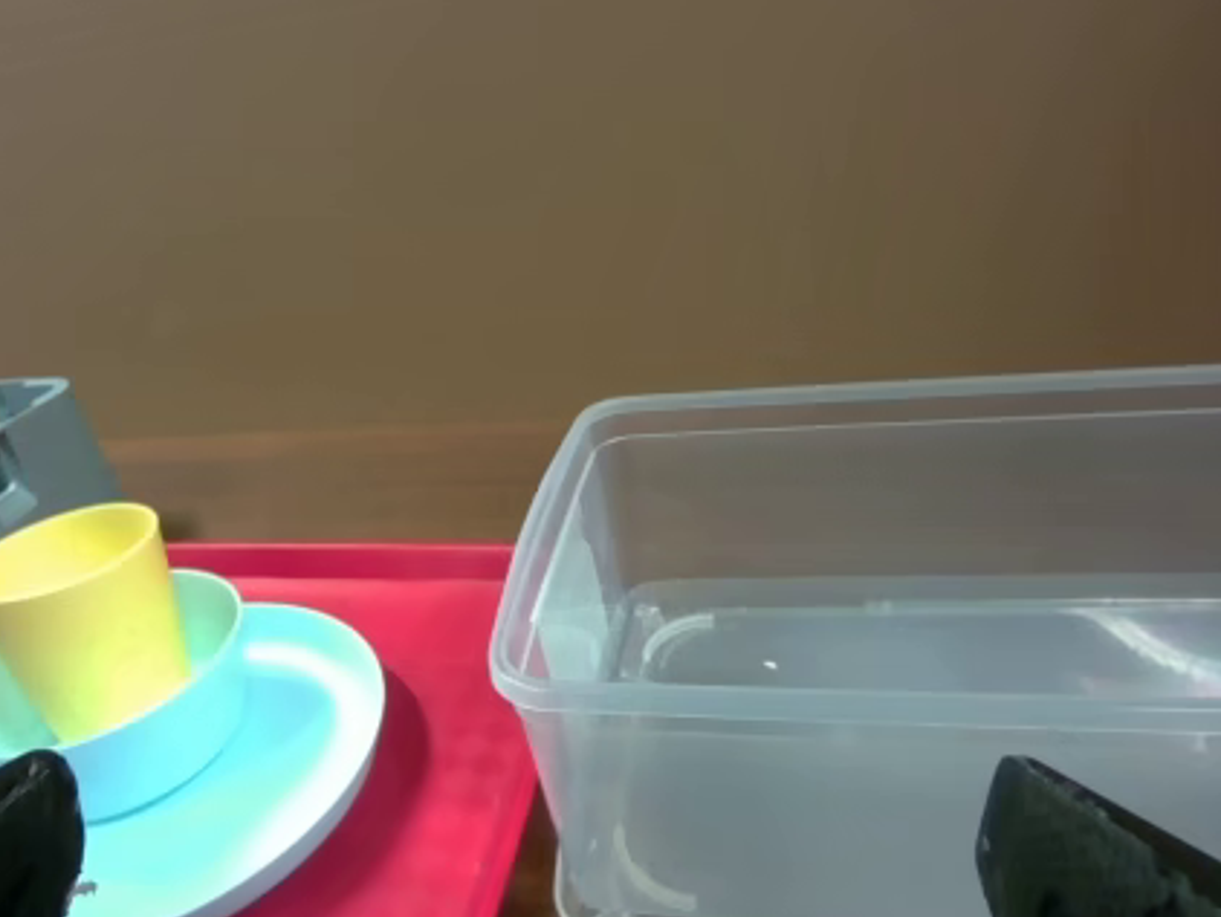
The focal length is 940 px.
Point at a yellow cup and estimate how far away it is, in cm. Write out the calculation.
Position in the image: (65, 588)
Endpoints: (0, 659), (168, 582)
Apparent size = √((168 − 0)² + (659 − 582)²) = 185 px
Actual size ≈ 6.6 cm
Distance from the camera = focal length × actual size ÷ apparent size = 940 × 6.6 ÷ 185 = 33.5 cm
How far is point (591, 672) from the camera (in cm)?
34.1
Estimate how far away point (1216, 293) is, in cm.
51.5
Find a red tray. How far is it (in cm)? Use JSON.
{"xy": [386, 903], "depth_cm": 30.2}
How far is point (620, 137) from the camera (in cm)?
54.6
